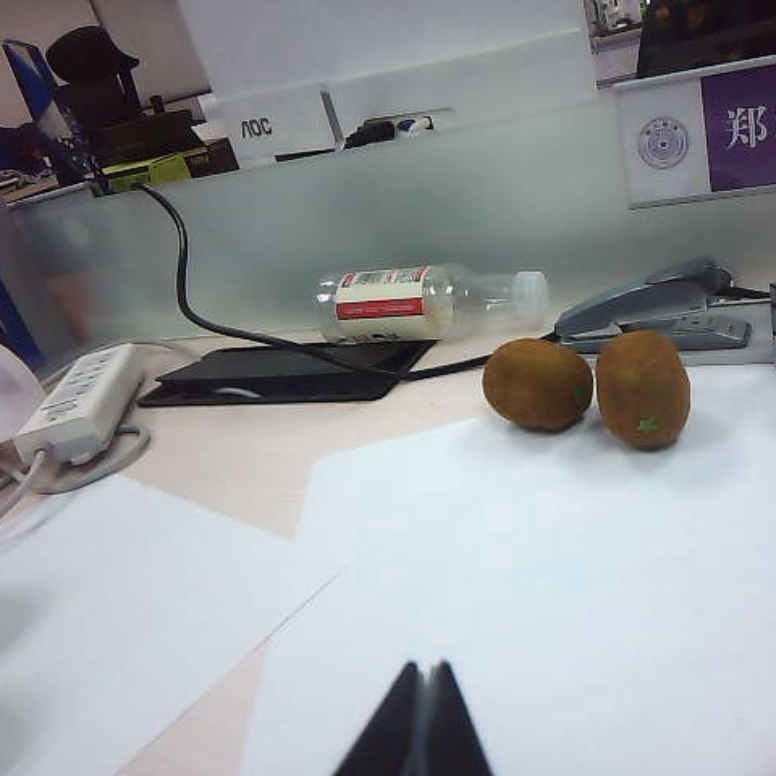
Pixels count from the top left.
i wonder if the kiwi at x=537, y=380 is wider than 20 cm no
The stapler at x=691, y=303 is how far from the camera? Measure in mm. Close to 499 mm.
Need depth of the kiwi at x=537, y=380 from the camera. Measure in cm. Somewhere near 44.5 cm.
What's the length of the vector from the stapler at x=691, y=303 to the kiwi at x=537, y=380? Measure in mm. About 132 mm, straight-line.
